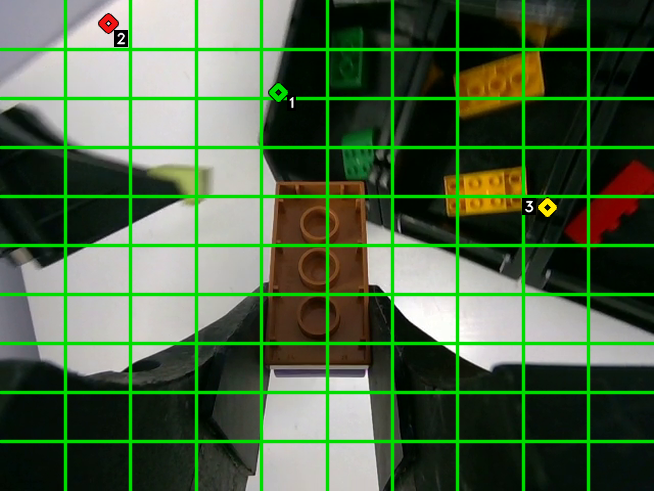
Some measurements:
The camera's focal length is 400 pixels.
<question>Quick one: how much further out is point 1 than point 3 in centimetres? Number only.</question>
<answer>8.4</answer>
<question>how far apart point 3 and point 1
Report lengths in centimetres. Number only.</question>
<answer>22.8</answer>
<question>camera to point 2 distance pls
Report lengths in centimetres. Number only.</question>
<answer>54.1</answer>
